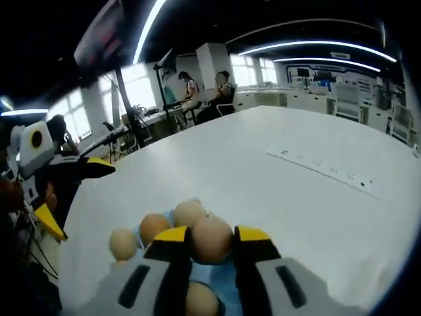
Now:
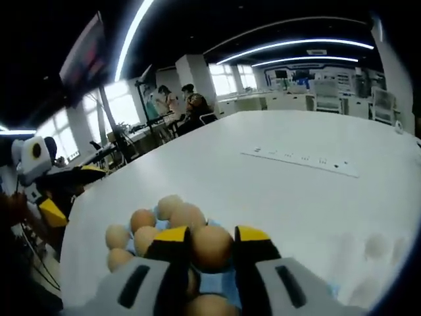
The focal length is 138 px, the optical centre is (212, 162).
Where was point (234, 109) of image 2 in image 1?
[253, 102]
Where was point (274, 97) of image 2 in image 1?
[295, 95]
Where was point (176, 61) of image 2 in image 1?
[197, 48]
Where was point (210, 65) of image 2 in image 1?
[231, 55]
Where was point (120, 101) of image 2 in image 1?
[136, 84]
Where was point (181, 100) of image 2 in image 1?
[200, 87]
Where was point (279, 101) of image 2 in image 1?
[299, 100]
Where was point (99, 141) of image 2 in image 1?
[112, 122]
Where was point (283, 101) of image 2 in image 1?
[303, 100]
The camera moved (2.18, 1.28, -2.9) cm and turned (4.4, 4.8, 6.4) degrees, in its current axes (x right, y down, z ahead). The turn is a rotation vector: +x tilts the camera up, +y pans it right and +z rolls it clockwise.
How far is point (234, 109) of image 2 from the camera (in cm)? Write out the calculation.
Match in image 1: (253, 102)
Lens distortion: too large to triangulate
Depth by eye ≈ 287.5 cm
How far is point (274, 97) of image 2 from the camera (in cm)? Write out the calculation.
Match in image 1: (295, 95)
Lens distortion: too large to triangulate
Depth by eye ≈ 208.7 cm
